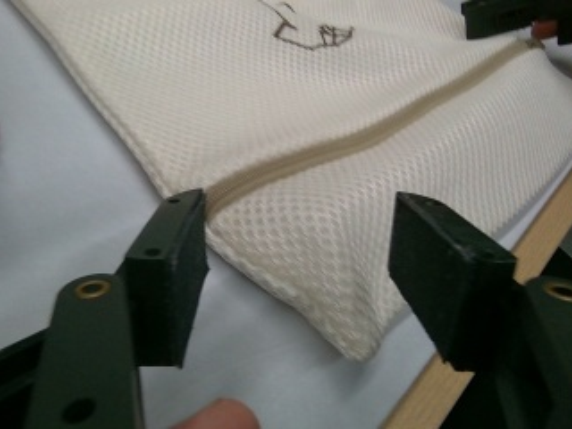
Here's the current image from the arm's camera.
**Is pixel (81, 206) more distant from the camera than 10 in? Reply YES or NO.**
NO

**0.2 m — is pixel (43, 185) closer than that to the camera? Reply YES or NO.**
YES

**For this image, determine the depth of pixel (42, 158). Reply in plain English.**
The depth of pixel (42, 158) is 134 mm.

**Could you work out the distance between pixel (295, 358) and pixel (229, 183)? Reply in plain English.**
A straight line from pixel (295, 358) to pixel (229, 183) would be 59 mm long.

